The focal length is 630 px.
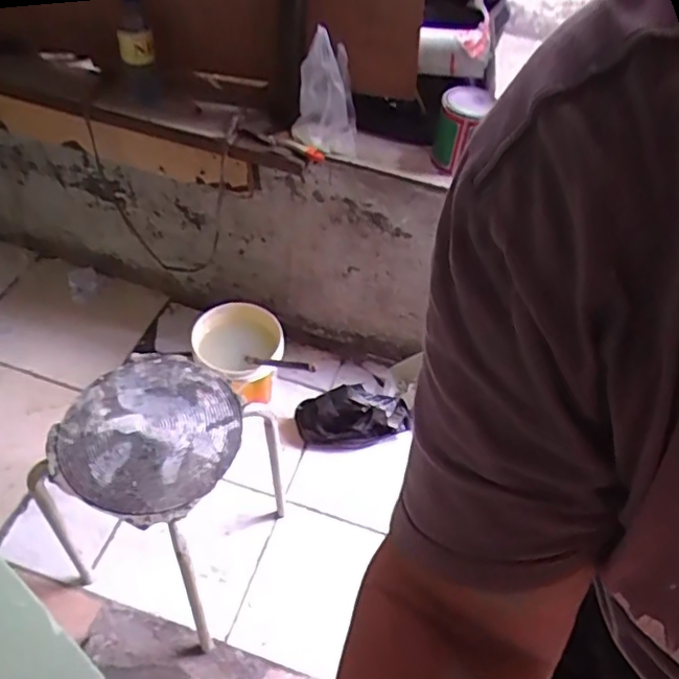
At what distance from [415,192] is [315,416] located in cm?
55.3

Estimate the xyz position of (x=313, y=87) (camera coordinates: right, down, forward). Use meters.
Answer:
(-0.049, -0.486, 1.219)

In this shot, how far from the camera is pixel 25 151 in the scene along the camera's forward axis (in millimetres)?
1763

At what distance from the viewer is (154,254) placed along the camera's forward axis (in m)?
1.74

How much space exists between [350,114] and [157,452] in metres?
0.78

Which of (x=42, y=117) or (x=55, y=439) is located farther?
(x=42, y=117)

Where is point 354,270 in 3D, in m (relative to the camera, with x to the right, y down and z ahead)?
(0.037, -0.169, 1.539)

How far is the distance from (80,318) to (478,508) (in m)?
1.68

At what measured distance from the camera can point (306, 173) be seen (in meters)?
1.34

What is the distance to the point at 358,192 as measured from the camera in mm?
1321

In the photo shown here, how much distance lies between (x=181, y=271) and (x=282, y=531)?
76.7 centimetres

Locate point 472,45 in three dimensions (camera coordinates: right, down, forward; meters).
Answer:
(0.257, -0.567, 1.220)

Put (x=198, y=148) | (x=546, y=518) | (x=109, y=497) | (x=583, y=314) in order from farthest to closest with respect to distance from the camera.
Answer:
(x=198, y=148), (x=109, y=497), (x=546, y=518), (x=583, y=314)

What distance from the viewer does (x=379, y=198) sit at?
1.32 metres

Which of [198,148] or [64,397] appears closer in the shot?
[198,148]

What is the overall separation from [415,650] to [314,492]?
120.1cm

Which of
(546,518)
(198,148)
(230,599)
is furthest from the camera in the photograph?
(198,148)

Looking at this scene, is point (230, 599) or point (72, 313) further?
point (72, 313)

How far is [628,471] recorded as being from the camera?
0.22m

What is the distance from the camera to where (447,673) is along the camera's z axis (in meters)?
0.27

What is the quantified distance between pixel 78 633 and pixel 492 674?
3.692 ft

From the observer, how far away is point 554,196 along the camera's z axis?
211 millimetres

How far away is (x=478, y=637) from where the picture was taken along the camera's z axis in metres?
0.28
